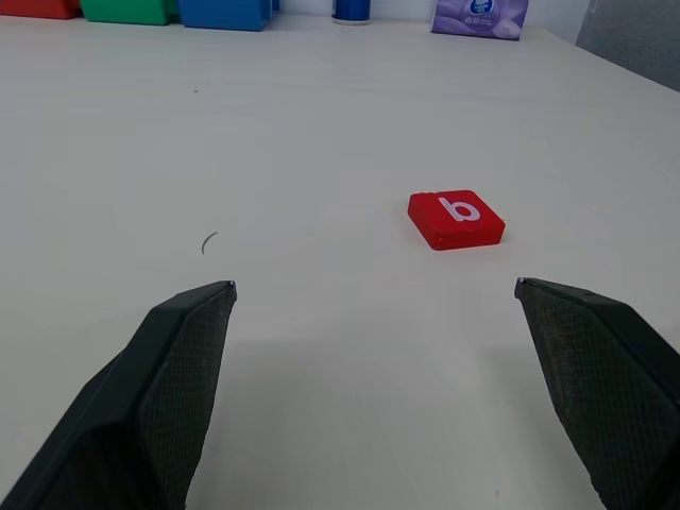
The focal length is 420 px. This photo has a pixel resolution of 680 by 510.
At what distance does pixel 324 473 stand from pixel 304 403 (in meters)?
0.02

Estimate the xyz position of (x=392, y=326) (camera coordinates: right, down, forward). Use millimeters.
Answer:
(20, 24, 142)

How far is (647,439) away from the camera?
0.06 metres

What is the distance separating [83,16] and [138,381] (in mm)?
699

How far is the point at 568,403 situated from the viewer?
0.08 meters

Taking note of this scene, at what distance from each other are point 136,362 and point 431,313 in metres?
0.11

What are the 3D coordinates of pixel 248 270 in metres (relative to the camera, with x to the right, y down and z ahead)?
(-0.033, 0.006, 0.161)

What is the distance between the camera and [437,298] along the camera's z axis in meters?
0.15

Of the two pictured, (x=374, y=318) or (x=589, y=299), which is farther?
(x=374, y=318)

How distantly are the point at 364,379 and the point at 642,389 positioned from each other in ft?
0.24

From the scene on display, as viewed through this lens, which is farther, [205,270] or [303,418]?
[205,270]

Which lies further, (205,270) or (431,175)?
(431,175)

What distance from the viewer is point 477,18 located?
58.4 cm

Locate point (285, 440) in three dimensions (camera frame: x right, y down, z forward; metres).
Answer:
(-0.013, 0.047, 0.107)

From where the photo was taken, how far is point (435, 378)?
12.6 centimetres

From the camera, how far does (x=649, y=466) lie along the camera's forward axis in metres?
0.06

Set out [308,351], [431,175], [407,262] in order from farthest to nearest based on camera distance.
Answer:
[431,175] → [407,262] → [308,351]

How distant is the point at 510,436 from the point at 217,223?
0.14 m

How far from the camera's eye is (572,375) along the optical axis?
3.17 inches

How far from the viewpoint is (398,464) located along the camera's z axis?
10.6 cm

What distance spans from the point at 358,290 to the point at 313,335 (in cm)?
2.9

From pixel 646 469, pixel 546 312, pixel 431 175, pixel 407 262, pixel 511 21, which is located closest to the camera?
pixel 646 469

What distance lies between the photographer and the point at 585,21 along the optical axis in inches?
27.71
